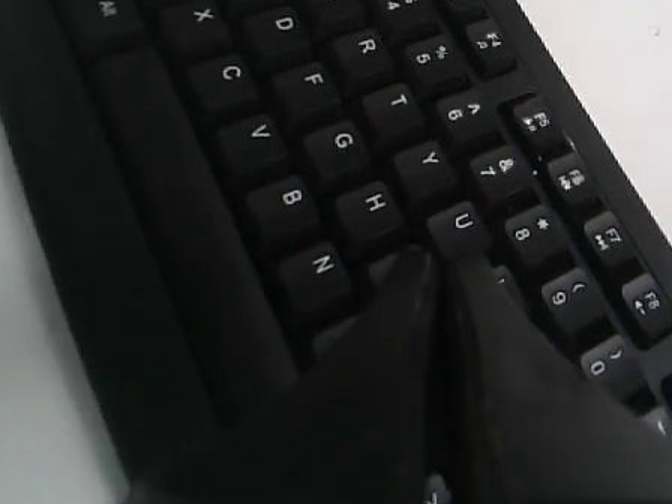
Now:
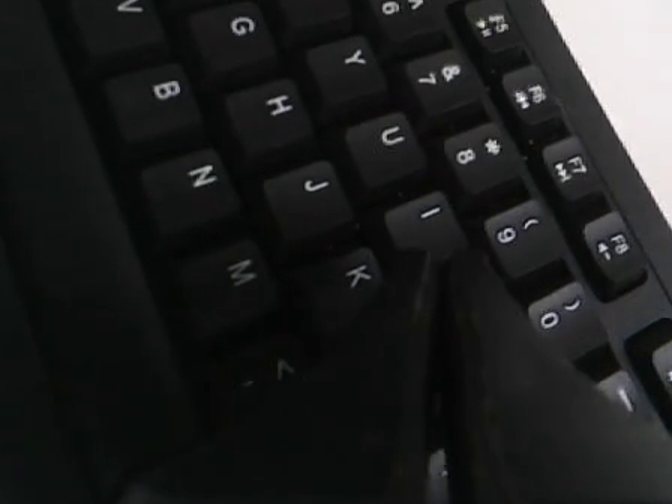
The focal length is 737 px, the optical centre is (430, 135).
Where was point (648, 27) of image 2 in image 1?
[666, 103]
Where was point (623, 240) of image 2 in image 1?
[654, 297]
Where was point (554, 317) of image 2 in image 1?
[601, 365]
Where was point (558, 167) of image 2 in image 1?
[597, 238]
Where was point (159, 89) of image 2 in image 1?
[284, 196]
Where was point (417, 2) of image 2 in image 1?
[475, 107]
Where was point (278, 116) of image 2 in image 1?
[374, 211]
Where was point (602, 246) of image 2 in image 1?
[638, 303]
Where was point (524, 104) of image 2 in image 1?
[566, 187]
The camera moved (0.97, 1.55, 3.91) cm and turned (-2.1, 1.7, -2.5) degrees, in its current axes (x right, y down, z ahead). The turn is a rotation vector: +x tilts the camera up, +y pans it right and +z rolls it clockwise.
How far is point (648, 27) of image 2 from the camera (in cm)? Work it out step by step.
Match in image 1: (666, 103)
Lens distortion: small
Without the rotation = (666, 103) rotated by (2.1, -1.7, 2.5) degrees = (644, 86)
Disparity in y = 86 - 27 = 59 px
Pixels from centre = 86 - 135 = -49 px
Depth = (focal length * move down - pixels from centre * move ahead) / disparity = (737 * 1.55 - (-49) * 3.91) / 59 = (1142.35 - (-191.59)) / 59 = 1333.94 / 59 = 22.6 cm
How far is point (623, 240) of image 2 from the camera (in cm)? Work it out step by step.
Match in image 1: (654, 297)
Lens distortion: small
Without the rotation = (654, 297) rotated by (2.1, -1.7, 2.5) degrees = (622, 277)
Disparity in y = 277 - 240 = 37 px
Pixels from centre = 277 - 135 = 142 px
Depth = (focal length * move down - pixels from centre * move ahead) / disparity = (737 * 1.55 - 142 * 3.91) / 37 = (1142.35 - 555.22) / 37 = 587.13 / 37 = 15.9 cm
